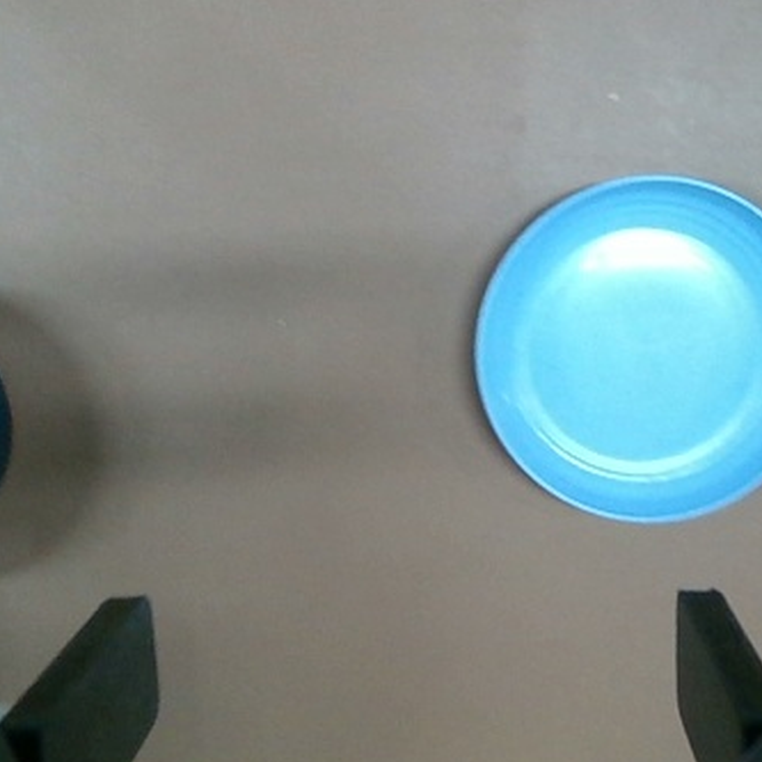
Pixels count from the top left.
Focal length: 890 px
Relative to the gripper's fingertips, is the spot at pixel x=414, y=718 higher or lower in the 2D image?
lower
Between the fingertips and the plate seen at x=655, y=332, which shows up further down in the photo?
the fingertips
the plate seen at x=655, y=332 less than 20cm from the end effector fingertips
no
